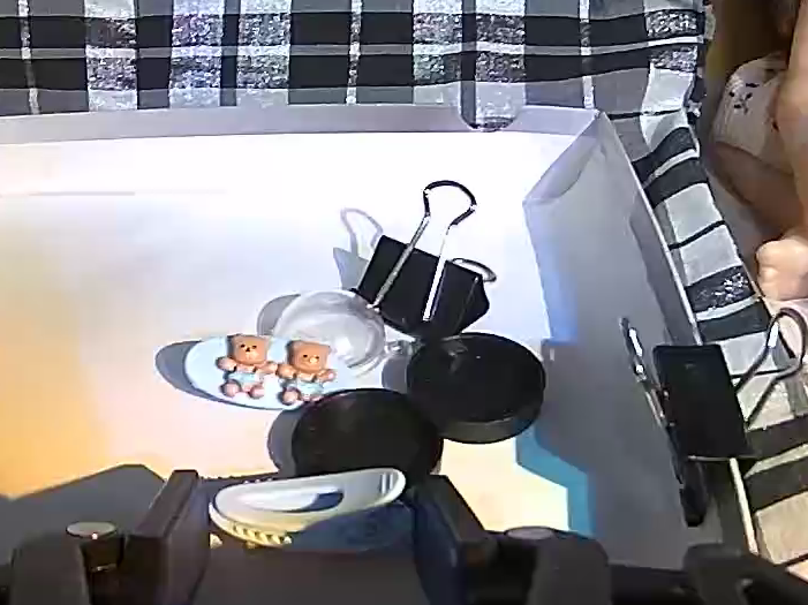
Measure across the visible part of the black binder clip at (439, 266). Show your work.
Actual size ≈ 2.9 cm
Endpoints: (409, 239), (487, 310)
Size in the image = √((487 - 409)² + (310 - 239)²) = 105 px
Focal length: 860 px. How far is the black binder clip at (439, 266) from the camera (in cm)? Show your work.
Distance = focal length · actual size / size in the image = 860 · 2.9 / 105 = 23.8 cm
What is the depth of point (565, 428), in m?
0.196
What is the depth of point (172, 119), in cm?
28.8
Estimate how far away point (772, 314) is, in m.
0.227
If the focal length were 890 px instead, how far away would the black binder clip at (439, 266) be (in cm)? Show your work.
Distance = focal length · actual size / size in the image = 890 · 2.9 / 105 = 24.6 cm
